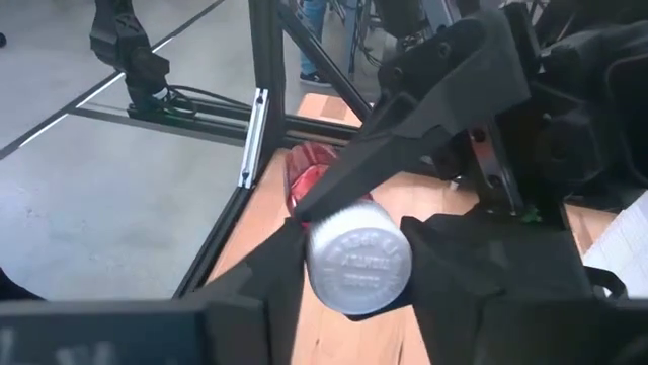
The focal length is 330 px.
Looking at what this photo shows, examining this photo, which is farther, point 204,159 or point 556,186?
point 204,159

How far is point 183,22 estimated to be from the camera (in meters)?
2.833

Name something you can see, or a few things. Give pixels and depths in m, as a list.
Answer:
- cap (359,266): 0.089 m

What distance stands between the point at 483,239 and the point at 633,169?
5.7cm

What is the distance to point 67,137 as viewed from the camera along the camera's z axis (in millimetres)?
1778

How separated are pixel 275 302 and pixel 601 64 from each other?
0.124 metres

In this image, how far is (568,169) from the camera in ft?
0.380

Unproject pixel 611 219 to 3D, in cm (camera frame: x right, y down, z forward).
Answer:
(42.9, 5.4, 48.3)

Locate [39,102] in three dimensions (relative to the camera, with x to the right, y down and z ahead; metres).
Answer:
(-1.720, -0.486, 1.962)

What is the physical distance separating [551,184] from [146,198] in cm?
165.5

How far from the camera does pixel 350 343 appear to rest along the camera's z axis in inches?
13.66

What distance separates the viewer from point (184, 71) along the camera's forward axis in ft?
7.449

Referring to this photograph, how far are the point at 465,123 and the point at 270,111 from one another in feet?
1.506

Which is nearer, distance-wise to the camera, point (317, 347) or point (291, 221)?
point (291, 221)

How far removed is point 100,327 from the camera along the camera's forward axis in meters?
0.033

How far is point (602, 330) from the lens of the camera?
0.038 metres

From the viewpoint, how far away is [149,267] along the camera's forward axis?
1.256 meters

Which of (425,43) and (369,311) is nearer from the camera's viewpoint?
(369,311)
